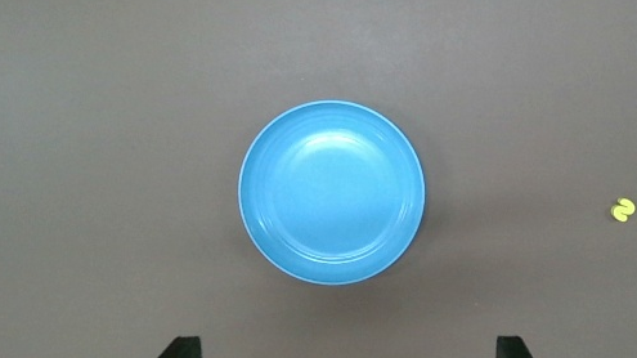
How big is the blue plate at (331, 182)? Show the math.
True size ≈ 19.6 cm
Edge pixels: (240, 192), (424, 192)
Size in the image = 424 - 240 = 184 px
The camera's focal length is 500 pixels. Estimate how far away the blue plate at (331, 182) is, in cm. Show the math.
Distance from the camera = focal length · true size / size in the image = 500 · 19.6 / 184 = 53.3 cm
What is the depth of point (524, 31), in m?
0.538
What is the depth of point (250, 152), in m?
0.519
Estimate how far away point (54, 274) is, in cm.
56.0
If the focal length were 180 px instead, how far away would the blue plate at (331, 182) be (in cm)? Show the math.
Distance from the camera = focal length · true size / size in the image = 180 · 19.6 / 184 = 19.2 cm
